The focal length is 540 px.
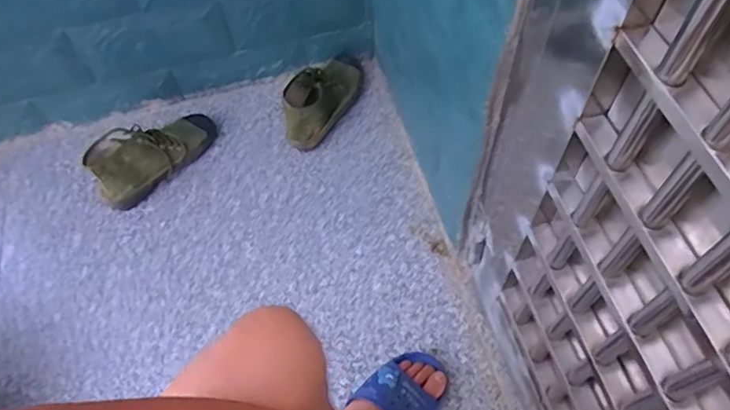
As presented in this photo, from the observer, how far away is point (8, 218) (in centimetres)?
103.1

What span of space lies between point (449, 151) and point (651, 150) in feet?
1.415

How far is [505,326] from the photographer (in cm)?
80.5

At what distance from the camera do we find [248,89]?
3.979 feet

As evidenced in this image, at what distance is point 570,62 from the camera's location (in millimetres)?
443

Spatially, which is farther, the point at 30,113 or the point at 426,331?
the point at 30,113

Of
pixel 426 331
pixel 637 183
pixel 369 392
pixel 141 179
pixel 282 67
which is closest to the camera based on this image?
pixel 637 183

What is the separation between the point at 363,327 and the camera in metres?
0.915

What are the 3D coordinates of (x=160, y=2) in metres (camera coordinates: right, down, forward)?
(-0.376, -0.372, 0.999)

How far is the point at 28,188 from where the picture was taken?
1.078 m

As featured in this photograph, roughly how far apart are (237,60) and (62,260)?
0.519m

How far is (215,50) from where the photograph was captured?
1128 mm

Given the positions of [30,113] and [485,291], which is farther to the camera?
[30,113]

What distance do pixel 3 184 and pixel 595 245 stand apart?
110.1 cm

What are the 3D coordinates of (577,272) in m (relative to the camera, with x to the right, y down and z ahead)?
(0.233, 0.075, 0.592)

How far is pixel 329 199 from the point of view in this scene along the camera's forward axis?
3.451ft

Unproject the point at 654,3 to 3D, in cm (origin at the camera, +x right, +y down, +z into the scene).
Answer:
(19.8, -13.8, 36.7)

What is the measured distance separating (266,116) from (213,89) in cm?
14.0

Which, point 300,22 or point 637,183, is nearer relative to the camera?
point 637,183

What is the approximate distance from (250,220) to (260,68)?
0.366 meters

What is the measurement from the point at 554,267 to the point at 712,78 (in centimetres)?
29.2

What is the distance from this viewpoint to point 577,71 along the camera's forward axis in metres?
0.433

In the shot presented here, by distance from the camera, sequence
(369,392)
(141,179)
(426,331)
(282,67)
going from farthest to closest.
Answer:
(282,67) → (141,179) → (426,331) → (369,392)
